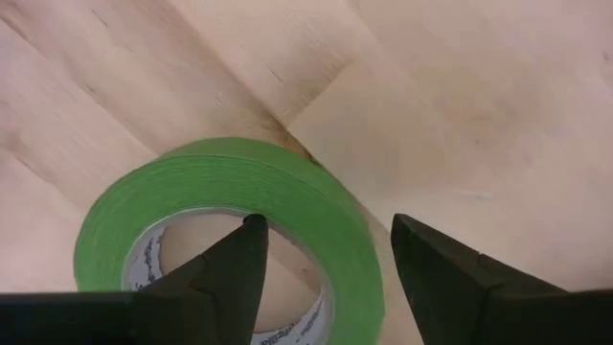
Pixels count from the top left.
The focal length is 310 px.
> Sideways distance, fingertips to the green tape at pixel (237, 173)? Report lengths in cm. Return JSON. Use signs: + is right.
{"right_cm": -3.3}
